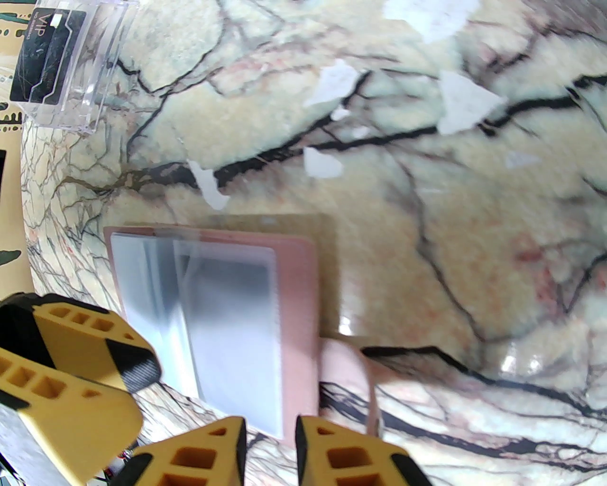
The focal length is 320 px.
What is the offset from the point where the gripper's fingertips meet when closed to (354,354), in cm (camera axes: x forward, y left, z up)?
(2.7, -2.9, 0.7)

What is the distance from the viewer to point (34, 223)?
1.178 feet

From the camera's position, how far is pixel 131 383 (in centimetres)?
11.5

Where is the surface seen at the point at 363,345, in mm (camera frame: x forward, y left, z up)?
(114, -34, -38)

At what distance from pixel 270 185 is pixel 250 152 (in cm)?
1.7

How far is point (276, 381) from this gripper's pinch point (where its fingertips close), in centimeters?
3.9

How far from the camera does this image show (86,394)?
7.6 centimetres

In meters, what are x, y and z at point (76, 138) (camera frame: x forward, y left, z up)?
(0.225, 0.172, 0.093)

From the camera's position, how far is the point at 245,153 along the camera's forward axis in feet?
0.42

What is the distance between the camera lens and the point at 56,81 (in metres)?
0.18

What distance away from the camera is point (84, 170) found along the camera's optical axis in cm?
22.0

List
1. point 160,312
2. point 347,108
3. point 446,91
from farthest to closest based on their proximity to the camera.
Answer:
1. point 160,312
2. point 347,108
3. point 446,91

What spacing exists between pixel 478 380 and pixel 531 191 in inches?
2.67

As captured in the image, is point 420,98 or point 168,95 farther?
point 168,95

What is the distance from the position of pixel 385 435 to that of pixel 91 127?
27.5cm

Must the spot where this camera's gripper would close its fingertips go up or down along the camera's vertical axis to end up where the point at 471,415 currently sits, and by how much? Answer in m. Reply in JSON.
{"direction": "down", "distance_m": 0.017}

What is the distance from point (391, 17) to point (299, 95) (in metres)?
0.05

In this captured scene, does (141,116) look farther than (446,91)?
Yes

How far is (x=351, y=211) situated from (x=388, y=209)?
1.4 centimetres

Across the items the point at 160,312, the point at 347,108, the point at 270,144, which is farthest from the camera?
the point at 160,312

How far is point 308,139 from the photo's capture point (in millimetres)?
111

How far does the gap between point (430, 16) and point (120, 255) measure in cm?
19.7

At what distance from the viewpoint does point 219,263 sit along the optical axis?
13.2 cm

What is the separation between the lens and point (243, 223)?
135 millimetres

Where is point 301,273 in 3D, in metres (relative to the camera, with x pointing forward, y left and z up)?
(0.111, -0.010, -0.010)

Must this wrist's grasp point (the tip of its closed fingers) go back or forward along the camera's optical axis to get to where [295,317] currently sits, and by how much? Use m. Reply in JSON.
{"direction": "forward", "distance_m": 0.026}

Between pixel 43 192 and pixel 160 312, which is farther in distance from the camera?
pixel 43 192
